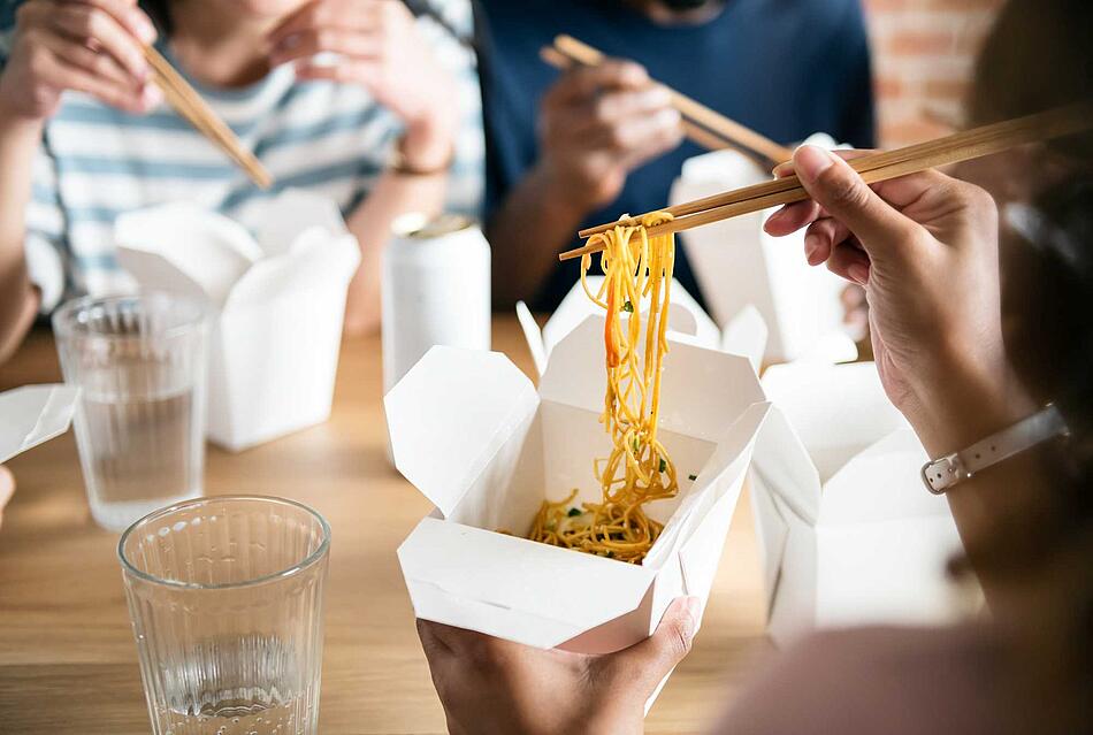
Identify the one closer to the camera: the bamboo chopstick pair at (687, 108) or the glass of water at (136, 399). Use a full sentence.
Between the bamboo chopstick pair at (687, 108) and the glass of water at (136, 399), the one more in the foreground is the glass of water.

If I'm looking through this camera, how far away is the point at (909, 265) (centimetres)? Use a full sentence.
The distance from the camera to the point at (909, 265) is 67.4 cm.

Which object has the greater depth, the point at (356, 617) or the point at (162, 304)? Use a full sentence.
Of the point at (356, 617) and the point at (162, 304), the one sitting further away is the point at (162, 304).

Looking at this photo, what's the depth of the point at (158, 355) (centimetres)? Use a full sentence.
From the viewpoint of this photo, the point at (158, 355) is 79.1 cm away.

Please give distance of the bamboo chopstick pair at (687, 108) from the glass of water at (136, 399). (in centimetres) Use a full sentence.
The 3D distance between the bamboo chopstick pair at (687, 108) and the glass of water at (136, 399) comes to 47.9 cm.

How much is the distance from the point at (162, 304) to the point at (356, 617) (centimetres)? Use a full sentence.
From the point at (162, 304) to the point at (356, 617) it is 21.8 cm.

